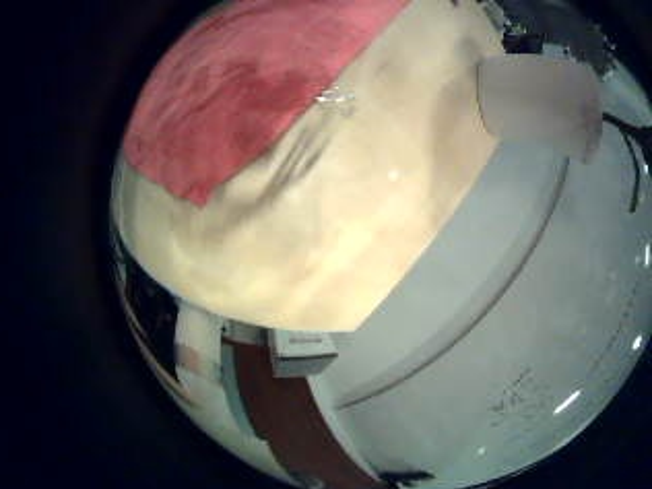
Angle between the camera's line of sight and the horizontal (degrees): 53
